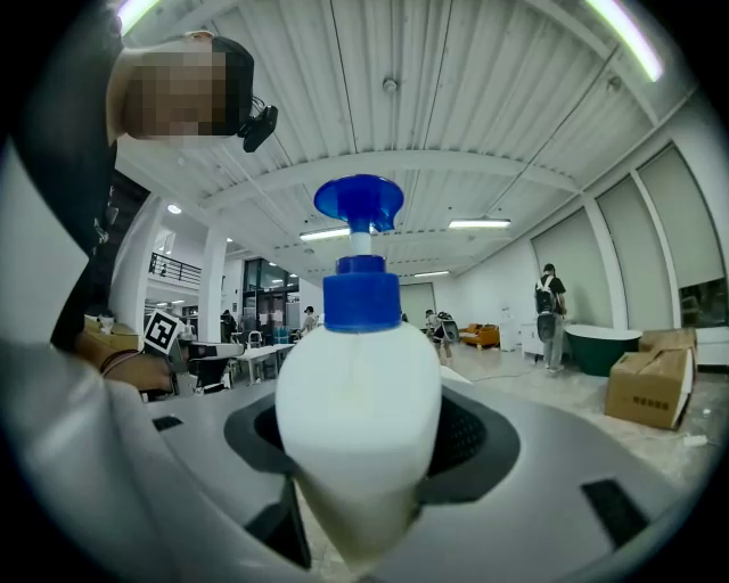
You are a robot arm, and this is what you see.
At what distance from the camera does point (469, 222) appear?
About 240.6 cm
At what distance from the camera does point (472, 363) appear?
About 323.4 cm
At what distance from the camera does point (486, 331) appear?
About 414.3 cm
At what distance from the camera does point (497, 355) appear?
About 335.7 cm
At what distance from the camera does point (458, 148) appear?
About 144.1 cm
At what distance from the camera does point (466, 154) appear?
About 147.6 cm
